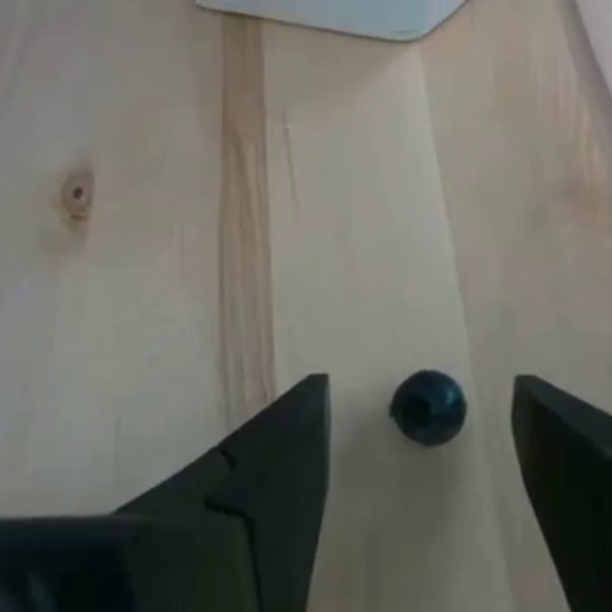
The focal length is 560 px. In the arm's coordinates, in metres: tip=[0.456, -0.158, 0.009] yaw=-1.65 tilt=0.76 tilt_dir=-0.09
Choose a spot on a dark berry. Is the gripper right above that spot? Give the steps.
Dark berry: pixel (427, 408)
Going straight down, the gripper lands at: (432, 405)
Offset right in the image ≈ -0.001 m
Offset up in the image ≈ -0.001 m
Image right, in the arm's axes = (cos(yaw), sin(yaw)) = (cos(-1.65), sin(-1.65)) = (-0.079, -0.997)
Image up, in the arm's axes = (-sin(yaw), cos(yaw)) = (0.997, -0.079)
Move = offset right * image right + offset up * image up = -0.001 * (-0.079, -0.997) + (-0.001) * (0.997, -0.079) = (-0.001, 0.001) m
Goal = tip + move = (0.456, -0.158) + (-0.001, 0.001) = (0.455, -0.157) m
Length of the move = sqrt((-0.001)^2 + 0.001^2) = 0.001 m
Lined up (within 0.02 m)? 0.001 < 0.02, so yes
